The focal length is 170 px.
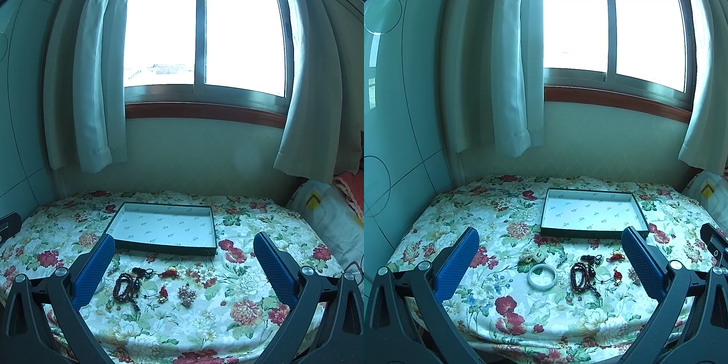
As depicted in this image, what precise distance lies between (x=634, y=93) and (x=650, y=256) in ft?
3.004

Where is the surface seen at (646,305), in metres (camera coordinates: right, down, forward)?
(0.227, 0.284, 0.267)

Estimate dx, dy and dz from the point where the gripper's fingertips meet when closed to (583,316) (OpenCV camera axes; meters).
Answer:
(0.071, 0.245, 0.143)

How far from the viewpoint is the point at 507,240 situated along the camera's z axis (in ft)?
1.528

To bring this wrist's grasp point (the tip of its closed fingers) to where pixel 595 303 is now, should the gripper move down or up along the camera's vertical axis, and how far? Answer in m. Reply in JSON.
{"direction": "down", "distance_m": 0.232}

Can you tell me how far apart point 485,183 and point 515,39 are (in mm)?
623

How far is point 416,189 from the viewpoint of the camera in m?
0.585

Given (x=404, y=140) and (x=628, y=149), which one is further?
(x=628, y=149)

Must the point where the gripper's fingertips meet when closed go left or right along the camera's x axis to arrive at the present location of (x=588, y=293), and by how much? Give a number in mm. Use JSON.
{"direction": "right", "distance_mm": 92}

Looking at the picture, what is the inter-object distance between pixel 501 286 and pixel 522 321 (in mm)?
103

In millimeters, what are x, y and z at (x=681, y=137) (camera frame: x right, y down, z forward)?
(752, -249, 720)

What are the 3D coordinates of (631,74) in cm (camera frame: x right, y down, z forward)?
(45.8, -57.9, 71.2)

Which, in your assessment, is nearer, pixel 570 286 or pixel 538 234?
pixel 570 286

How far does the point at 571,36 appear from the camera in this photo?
2.100 feet

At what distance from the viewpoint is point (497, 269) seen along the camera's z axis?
14.90 inches

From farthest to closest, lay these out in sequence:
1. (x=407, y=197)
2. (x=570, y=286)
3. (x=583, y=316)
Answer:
1. (x=407, y=197)
2. (x=570, y=286)
3. (x=583, y=316)

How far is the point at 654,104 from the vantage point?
2.171ft

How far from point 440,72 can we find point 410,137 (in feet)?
1.136

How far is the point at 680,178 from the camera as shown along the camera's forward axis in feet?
2.736

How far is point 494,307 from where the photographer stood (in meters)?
0.286

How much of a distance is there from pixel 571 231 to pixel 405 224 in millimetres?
631

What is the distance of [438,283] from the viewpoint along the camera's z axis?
0.064m

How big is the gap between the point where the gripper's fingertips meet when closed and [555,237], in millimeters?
374

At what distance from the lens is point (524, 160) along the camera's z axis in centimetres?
85.4

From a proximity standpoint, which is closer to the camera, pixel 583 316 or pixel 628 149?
pixel 583 316

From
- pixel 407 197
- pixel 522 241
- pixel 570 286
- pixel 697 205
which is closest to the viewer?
pixel 570 286

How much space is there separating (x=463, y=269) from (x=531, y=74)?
2.180 ft
